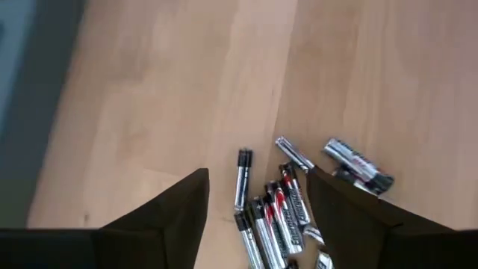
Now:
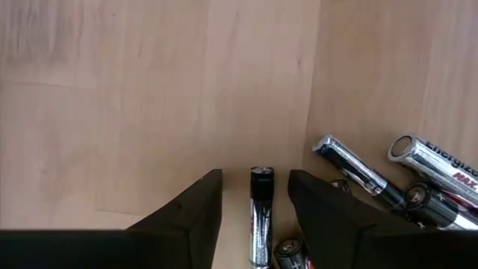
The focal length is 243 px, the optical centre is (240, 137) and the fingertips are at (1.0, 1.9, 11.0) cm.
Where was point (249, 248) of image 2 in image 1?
[234, 197]
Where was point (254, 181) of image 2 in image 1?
[240, 155]
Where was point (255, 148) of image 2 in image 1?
[243, 138]
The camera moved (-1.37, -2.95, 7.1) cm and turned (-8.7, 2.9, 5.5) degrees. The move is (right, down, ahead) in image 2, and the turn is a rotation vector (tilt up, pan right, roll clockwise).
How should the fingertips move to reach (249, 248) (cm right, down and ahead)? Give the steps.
In image 1: (234, 197)
Lens distortion: small
Corrected for the turn = (234, 197) rotated by (8.7, -2.9, -5.5) degrees = (226, 160)
Shift in y = 160 − 248 = -88 px
Pixels from centre = 160 − 137 = 23 px
Depth = (focal length × move down − pixels from centre × move ahead) ÷ shift = (243 × (-2.95) − 23 × 7.1) ÷ (-88) = (-716.85 − 163.3) ÷ (-88) = -880.15 ÷ (-88) = 10.0 cm
Right of the camera = (x − centre x) × depth ÷ focal length = (249 − 240) × 10.0 ÷ 243 = 0.4 cm
Down from the camera = (y − centre y) × depth ÷ focal length = (248 − 137) × 10.0 ÷ 243 = 4.6 cm
From the fingertips = (right, down, depth) − fingertips = (0.4, 4.6, 10.0) − (1.0, 1.9, 11.0) = (-0.6, 2.7, -1.0) cm
Is that point where the fingertips would close? no
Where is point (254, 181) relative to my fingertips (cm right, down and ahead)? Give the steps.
In image 1: (240, 155)
Lens distortion: small
Corrected for the turn = (240, 155) rotated by (8.7, -2.9, -5.5) degrees = (228, 119)
Shift in y = 119 − 181 = -62 px
Pixels from centre = 119 − 137 = -18 px
Depth = (focal length × move down − pixels from centre × move ahead) ÷ shift = (243 × (-2.95) − (-18) × 7.1) ÷ (-62) = (-716.85 − (-127.8)) ÷ (-62) = -589.05 ÷ (-62) = 9.5 cm
Right of the camera = (x − centre x) × depth ÷ focal length = (254 − 240) × 9.5 ÷ 243 = 0.5 cm
Down from the camera = (y − centre y) × depth ÷ focal length = (181 − 137) × 9.5 ÷ 243 = 1.7 cm
From the fingertips = (right, down, depth) − fingertips = (0.5, 1.7, 9.5) − (1.0, 1.9, 11.0) = (-0.5, -0.2, -1.5) cm
Is that point where the fingertips would close? yes
